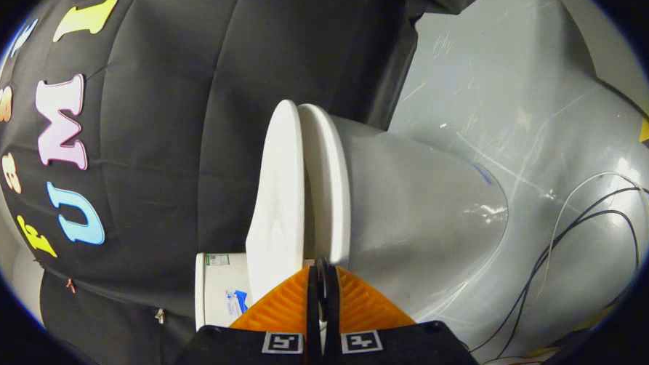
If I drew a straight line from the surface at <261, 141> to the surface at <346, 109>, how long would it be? approximately 0.290 m
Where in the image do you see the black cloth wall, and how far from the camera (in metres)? <179, 121>, 0.568 m
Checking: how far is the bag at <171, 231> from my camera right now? bag not visible
